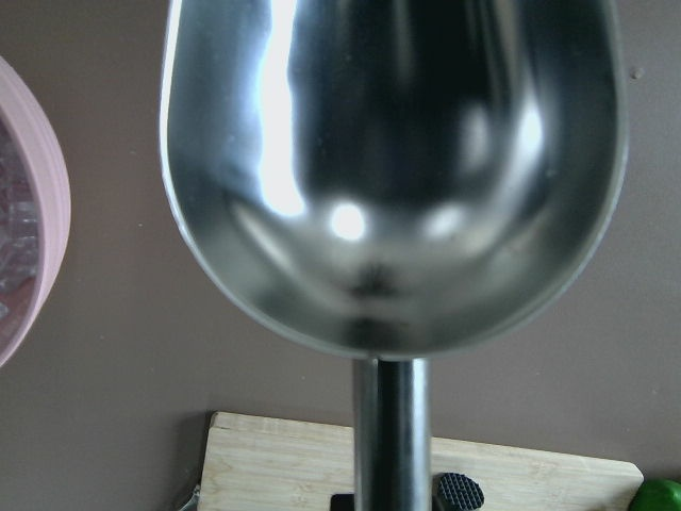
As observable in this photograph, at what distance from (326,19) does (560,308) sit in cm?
28.5

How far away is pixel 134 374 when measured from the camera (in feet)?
1.086

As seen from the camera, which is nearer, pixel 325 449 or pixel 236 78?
pixel 236 78

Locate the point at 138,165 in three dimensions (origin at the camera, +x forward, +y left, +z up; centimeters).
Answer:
(28.5, 11.7, 5.1)

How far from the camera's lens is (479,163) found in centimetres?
11.9

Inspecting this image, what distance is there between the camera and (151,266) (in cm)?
30.6

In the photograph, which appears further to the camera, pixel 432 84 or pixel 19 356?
pixel 19 356

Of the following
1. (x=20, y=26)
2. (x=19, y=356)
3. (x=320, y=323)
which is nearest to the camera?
(x=320, y=323)

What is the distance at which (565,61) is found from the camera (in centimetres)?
11.8

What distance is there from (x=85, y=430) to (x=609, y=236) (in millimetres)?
380

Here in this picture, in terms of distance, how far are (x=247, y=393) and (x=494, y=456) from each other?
186 millimetres

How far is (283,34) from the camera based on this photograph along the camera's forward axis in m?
0.116

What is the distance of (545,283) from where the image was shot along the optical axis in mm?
114

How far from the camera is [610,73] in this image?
0.120m

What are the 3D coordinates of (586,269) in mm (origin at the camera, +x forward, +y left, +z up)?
(329, -164, -11)

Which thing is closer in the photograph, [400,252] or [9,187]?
[400,252]

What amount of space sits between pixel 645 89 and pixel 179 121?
29.2 centimetres

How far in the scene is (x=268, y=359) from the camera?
0.335 m

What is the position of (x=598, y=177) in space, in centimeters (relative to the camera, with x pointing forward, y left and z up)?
(11.6, -6.0, 1.8)

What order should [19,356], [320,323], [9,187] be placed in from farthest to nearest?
[19,356] → [9,187] → [320,323]

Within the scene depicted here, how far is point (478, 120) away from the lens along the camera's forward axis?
0.393ft

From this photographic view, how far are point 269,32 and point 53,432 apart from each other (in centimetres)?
34.2

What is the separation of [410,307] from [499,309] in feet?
0.067
